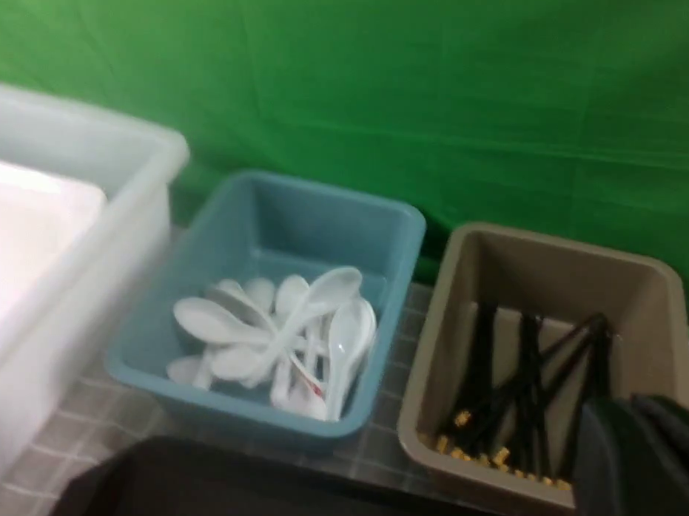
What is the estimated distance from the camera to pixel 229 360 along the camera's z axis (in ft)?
2.091

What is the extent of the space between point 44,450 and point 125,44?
0.402m

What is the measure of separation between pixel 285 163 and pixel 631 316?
396 millimetres

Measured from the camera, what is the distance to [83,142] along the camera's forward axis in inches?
29.09

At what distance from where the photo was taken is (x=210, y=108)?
0.719 metres

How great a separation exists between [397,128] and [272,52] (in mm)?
139

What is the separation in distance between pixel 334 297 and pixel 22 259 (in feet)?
1.004

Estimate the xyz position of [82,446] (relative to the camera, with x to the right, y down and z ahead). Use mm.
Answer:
(-230, 167, 605)

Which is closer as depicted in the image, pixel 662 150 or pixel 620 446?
pixel 620 446

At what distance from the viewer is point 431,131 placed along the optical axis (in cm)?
64.4

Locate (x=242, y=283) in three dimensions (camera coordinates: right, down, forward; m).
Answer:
(-0.113, 0.028, 0.749)

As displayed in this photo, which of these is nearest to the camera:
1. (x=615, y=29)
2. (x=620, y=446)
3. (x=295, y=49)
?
(x=620, y=446)

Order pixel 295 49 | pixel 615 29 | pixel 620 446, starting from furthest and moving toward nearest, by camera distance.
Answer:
pixel 295 49 > pixel 615 29 > pixel 620 446

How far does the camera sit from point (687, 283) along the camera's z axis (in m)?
0.651

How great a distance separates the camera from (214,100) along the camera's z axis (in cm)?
71.2

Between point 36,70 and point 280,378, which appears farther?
point 36,70

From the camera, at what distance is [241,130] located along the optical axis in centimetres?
72.4

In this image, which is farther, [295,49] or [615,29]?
[295,49]

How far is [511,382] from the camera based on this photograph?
644 millimetres

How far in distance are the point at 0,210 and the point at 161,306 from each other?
0.235 meters

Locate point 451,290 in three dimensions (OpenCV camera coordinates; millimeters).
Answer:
(101, 31, 628)

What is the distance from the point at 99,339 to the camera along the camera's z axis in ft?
2.203

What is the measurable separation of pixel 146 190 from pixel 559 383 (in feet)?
1.437
